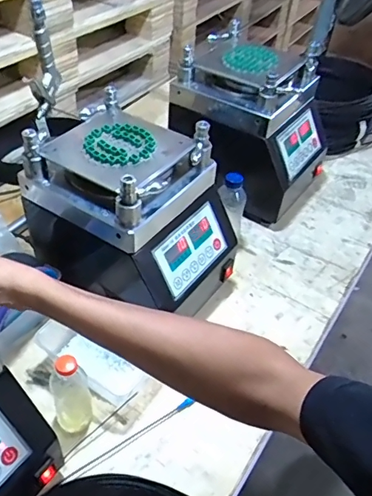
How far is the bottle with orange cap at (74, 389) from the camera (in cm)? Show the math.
Edge pixels: (61, 355), (79, 433)
True span: about 10.9 cm
Span in pixels = sqrt((79 - 61)^2 + (433 - 355)^2) = 80 px
Focal length: about 460 px
Distance from the camera = focal length * true span / span in pixels = 460 * 10.9 / 80 = 62.7 cm
